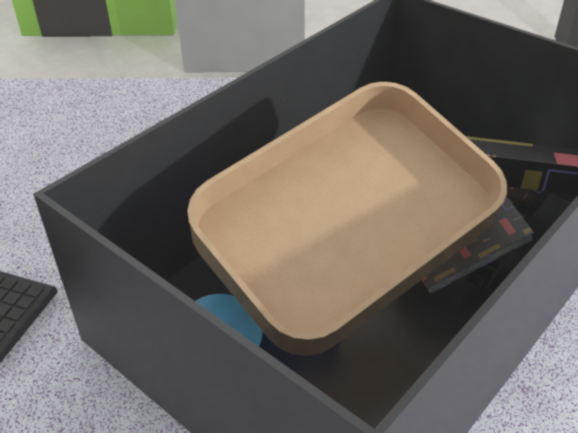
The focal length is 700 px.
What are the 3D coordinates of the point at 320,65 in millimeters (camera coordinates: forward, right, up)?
(930, 41, 200)

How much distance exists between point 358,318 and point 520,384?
0.221 metres

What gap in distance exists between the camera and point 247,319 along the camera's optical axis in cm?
74.5

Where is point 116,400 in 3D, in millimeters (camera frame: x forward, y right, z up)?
(750, -184, -197)

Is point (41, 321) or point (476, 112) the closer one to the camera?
point (41, 321)

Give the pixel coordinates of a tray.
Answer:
(344, 215)

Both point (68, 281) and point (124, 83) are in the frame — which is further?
point (124, 83)

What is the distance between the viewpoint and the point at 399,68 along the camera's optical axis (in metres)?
1.062

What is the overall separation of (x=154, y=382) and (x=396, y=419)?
0.313 meters

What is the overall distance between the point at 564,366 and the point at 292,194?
356 millimetres

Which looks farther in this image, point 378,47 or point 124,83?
point 124,83

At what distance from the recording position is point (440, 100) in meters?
1.042

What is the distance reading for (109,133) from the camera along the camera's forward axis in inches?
44.31

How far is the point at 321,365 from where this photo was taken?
2.551 ft

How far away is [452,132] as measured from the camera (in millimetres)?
774

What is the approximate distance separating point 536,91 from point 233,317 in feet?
1.664

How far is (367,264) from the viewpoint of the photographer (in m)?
0.727

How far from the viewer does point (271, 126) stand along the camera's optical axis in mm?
906
